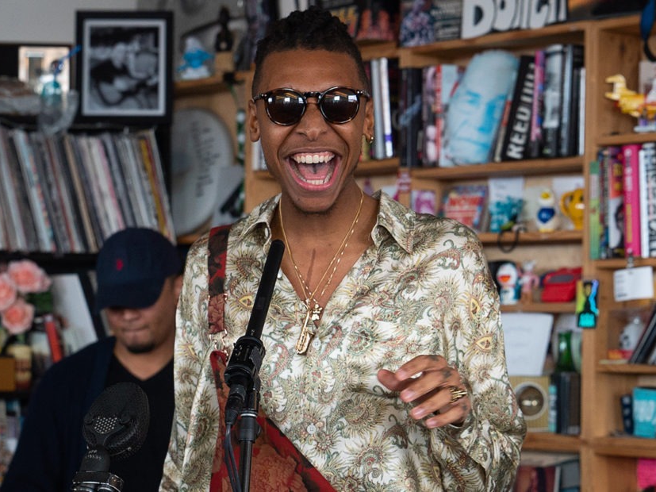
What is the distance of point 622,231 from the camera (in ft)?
11.4

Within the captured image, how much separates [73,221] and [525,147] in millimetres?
1597

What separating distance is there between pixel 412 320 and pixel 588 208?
199 cm

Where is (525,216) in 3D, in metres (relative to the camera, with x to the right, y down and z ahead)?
(0.64, -0.10, 3.94)

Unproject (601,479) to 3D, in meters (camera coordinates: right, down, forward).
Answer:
(0.79, 0.68, 3.55)

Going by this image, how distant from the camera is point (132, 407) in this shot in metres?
1.33

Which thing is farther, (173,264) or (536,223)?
(536,223)

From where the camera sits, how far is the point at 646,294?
3416 mm

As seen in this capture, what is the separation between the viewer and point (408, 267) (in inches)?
67.3

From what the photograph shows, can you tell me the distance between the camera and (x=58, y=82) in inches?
165

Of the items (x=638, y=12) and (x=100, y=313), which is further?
(x=100, y=313)

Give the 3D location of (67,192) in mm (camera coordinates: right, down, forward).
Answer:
(-910, -187, 4247)

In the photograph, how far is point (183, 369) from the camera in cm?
180

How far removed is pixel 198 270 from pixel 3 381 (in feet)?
7.87

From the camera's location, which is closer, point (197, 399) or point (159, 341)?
point (197, 399)

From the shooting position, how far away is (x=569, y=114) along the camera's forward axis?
142 inches

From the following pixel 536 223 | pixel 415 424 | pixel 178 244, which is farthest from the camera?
pixel 178 244

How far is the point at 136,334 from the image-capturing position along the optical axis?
310 cm

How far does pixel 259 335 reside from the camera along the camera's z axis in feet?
4.35

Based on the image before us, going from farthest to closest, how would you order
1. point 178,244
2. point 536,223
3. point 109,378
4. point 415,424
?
point 178,244 → point 536,223 → point 109,378 → point 415,424

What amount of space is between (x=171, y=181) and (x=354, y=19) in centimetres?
110

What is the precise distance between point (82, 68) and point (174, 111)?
54cm

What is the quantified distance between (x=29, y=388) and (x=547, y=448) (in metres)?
1.74
